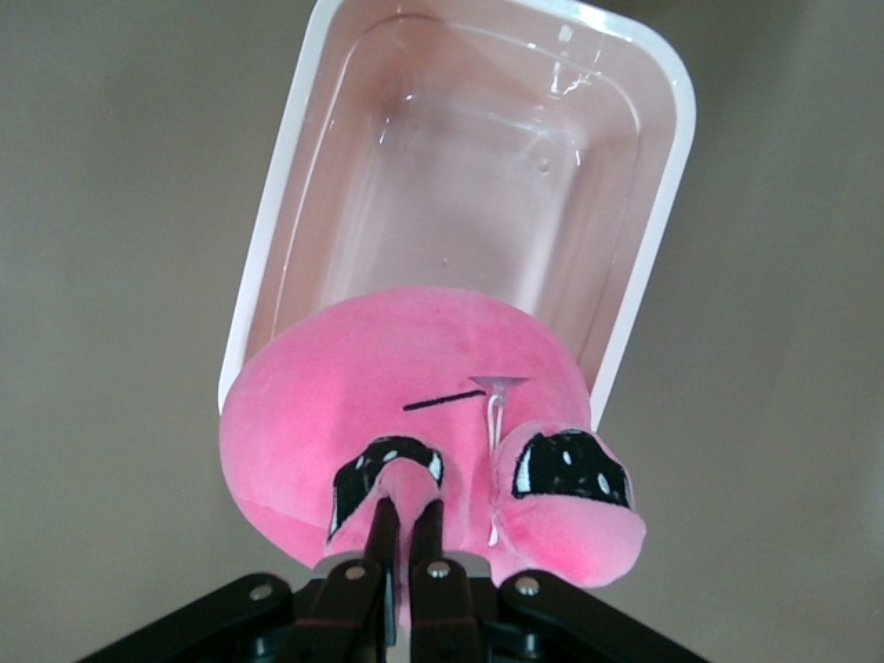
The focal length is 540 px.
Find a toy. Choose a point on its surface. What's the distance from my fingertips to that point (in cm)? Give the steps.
Where the fingertips would meet: pixel (410, 528), depth: about 16.4 cm
Toy: pixel (412, 397), depth: about 20.2 cm
Forward = object depth - fingertip depth = 20.2 - 16.4 = 3.8 cm
Right of the fingertips: about -0.2 cm
Down from the fingertips: about -3.6 cm
Distance = sqrt(forward^2 + right^2 + down^2) = sqrt(3.8^2 + (-0.2)^2 + (-3.6)^2) = 5.2 cm
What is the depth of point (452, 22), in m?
0.362
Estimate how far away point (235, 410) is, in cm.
20.8
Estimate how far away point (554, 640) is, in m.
0.098
